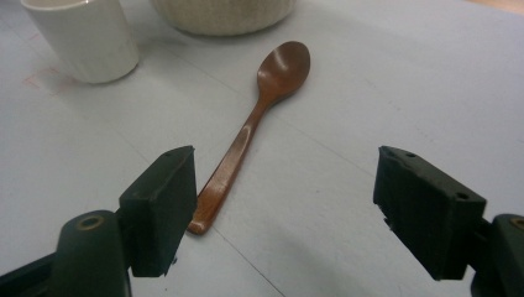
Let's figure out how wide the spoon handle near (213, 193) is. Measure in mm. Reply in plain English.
The estimated width of the spoon handle near (213, 193) is 13 millimeters.
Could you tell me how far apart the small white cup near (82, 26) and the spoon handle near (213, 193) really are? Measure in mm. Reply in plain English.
Measured point to point, the small white cup near (82, 26) and the spoon handle near (213, 193) are 158 millimeters apart.
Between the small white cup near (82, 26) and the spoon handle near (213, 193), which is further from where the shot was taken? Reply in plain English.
Between the spoon handle near (213, 193) and the small white cup near (82, 26), the more distant from the lens is the small white cup.
